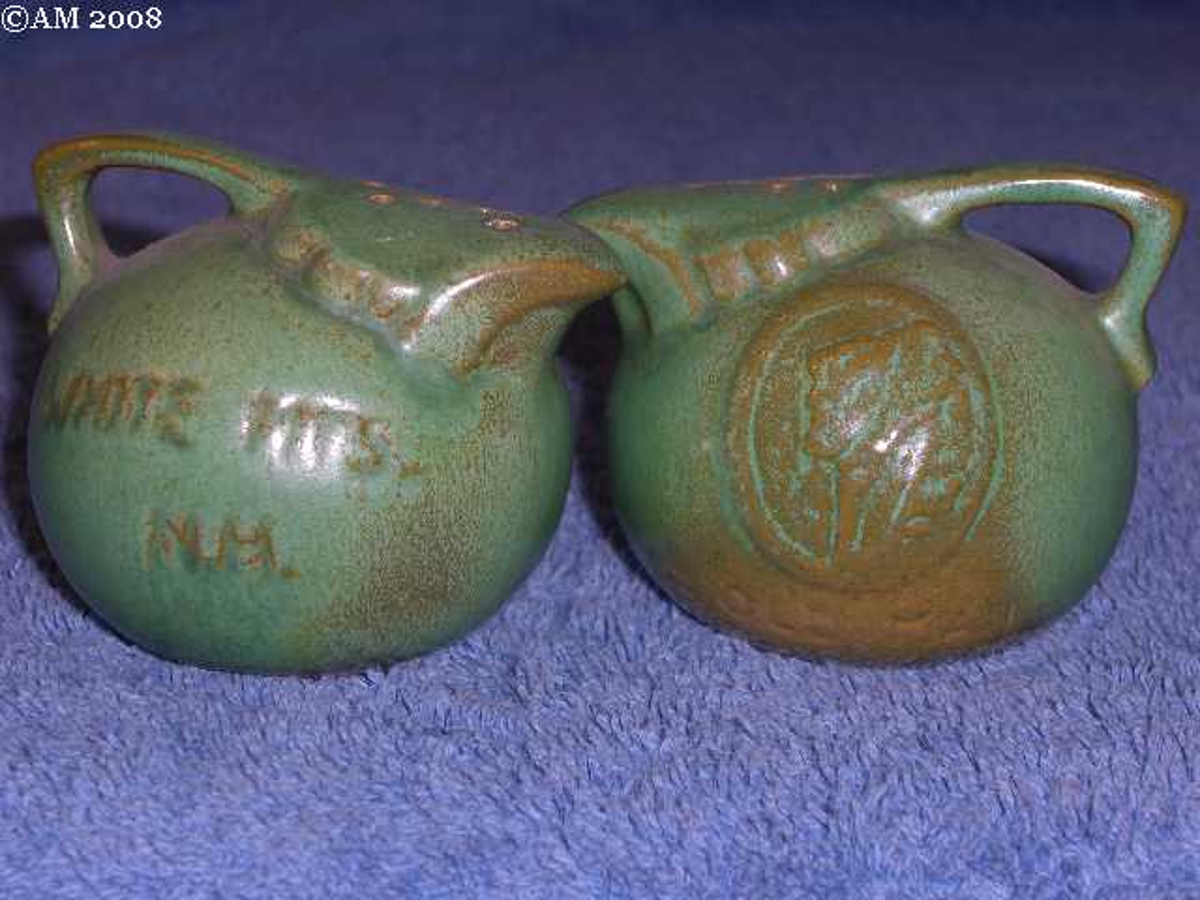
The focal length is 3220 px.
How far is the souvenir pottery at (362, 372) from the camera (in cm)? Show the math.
Edge pixels: (29, 416), (572, 416)
True size ≈ 5.9 cm
Size in pixels = 572 − 29 = 543 px
Depth = focal length × true size / size in pixels = 3220 × 5.9 / 543 = 35.0 cm
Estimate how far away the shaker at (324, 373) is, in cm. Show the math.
Edge pixels: (26, 434), (573, 434)
True size ≈ 6.0 cm
Size in pixels = 573 − 26 = 547 px
Depth = focal length × true size / size in pixels = 3220 × 6.0 / 547 = 35.3 cm
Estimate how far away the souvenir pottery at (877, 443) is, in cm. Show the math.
Edge pixels: (571, 220), (1184, 220)
True size ≈ 6.9 cm
Size in pixels = 1184 − 571 = 613 px
Depth = focal length × true size / size in pixels = 3220 × 6.9 / 613 = 36.2 cm
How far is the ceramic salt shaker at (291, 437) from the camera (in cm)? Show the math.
Edge pixels: (29, 418), (572, 418)
True size ≈ 5.9 cm
Size in pixels = 572 − 29 = 543 px
Depth = focal length × true size / size in pixels = 3220 × 5.9 / 543 = 35.0 cm
